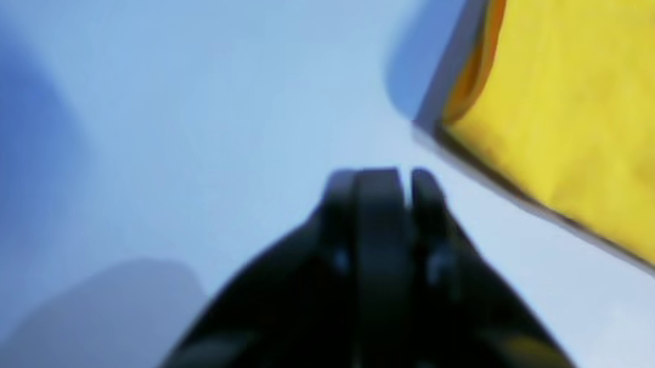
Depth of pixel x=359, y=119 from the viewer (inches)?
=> 7.2 inches
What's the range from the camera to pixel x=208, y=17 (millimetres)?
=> 181 millimetres
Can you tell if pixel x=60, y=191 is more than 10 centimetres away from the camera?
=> yes
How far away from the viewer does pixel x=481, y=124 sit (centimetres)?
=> 18.1 centimetres
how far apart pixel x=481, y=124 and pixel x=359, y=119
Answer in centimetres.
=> 3.4 centimetres
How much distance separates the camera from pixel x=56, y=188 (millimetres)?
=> 165 millimetres
